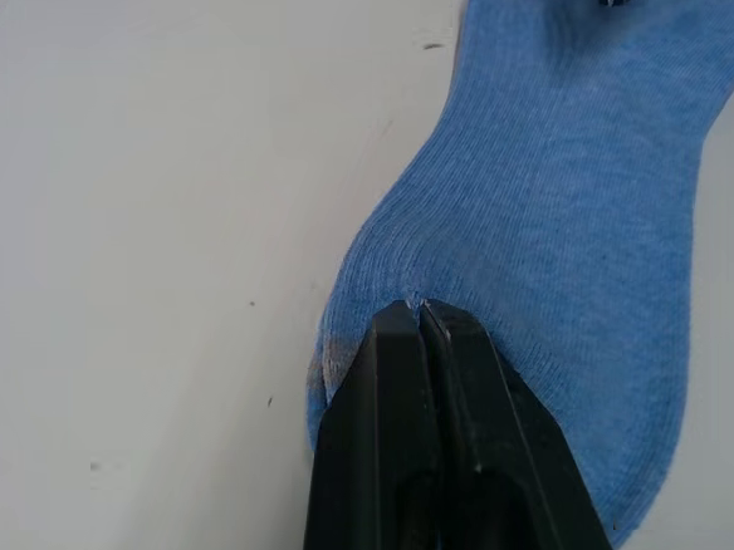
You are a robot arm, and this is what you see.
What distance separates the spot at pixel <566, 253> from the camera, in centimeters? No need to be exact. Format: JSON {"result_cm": 12}
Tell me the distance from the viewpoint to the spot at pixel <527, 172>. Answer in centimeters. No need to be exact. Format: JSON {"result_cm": 13}
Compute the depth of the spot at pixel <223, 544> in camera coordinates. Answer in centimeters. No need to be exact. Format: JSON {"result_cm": 10}
